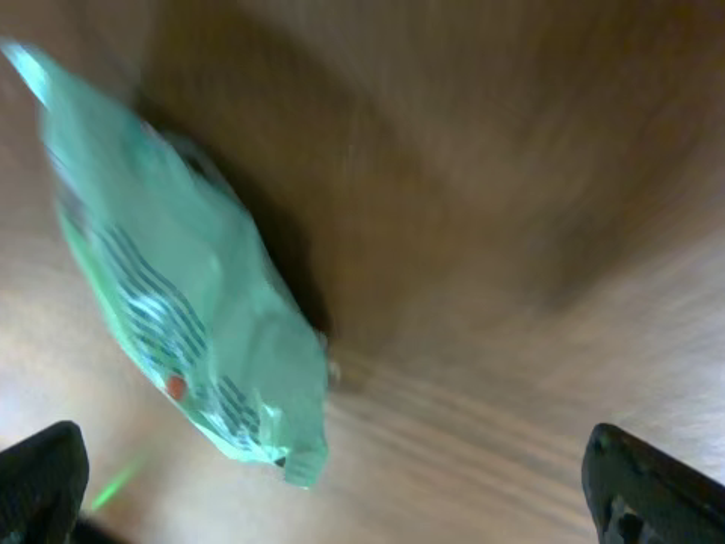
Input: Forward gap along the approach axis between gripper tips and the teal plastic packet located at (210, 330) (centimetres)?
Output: Looks like 3.0 centimeters.
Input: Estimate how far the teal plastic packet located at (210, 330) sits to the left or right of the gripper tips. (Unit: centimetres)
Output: About 2.9 centimeters to the left, I think.
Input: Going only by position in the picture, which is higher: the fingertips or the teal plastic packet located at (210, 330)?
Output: In the picture, the teal plastic packet located at (210, 330) appears higher than the fingertips.
